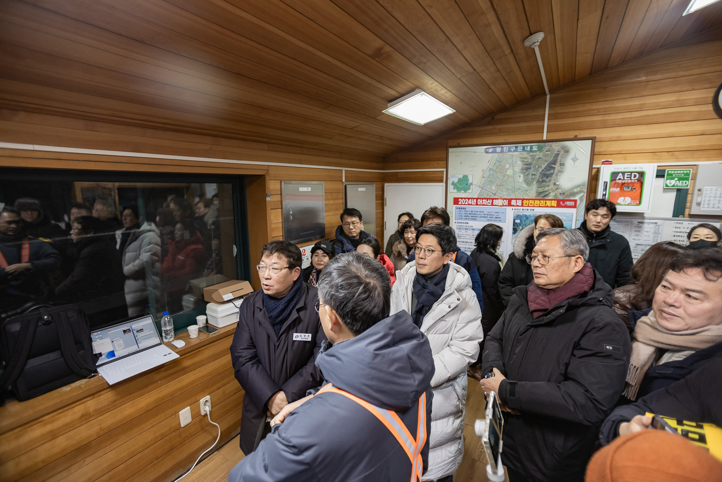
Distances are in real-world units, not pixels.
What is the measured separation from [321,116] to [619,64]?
322 cm

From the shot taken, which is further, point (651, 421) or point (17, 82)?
point (17, 82)

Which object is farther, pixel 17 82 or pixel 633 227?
pixel 633 227

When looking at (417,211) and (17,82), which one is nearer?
(17,82)

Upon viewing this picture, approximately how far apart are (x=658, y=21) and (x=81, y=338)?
15.0 feet

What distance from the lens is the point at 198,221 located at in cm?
255

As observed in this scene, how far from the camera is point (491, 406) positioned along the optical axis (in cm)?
98

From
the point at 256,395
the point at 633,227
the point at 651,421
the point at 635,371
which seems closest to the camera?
the point at 651,421

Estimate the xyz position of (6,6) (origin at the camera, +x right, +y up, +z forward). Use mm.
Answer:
(-1025, 677, 900)

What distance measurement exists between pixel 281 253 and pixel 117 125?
3.90ft

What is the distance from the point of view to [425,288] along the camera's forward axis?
68.9 inches

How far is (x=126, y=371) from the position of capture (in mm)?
1869

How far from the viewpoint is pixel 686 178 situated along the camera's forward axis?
304 cm

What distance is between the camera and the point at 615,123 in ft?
10.8

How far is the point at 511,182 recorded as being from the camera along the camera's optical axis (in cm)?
383

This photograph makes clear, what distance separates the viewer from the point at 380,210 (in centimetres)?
466

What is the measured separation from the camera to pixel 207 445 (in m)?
2.36

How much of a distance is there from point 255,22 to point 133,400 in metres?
2.21

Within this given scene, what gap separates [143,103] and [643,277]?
293 centimetres

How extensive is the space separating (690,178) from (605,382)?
10.5 ft

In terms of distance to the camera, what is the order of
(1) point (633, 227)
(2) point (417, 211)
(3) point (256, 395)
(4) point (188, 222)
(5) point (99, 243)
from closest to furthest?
(3) point (256, 395) < (5) point (99, 243) < (4) point (188, 222) < (1) point (633, 227) < (2) point (417, 211)

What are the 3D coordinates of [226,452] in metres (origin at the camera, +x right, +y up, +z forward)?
(-1.03, -1.61, 2.37)

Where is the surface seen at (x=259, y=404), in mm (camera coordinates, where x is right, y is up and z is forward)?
(-536, -858, 1640)
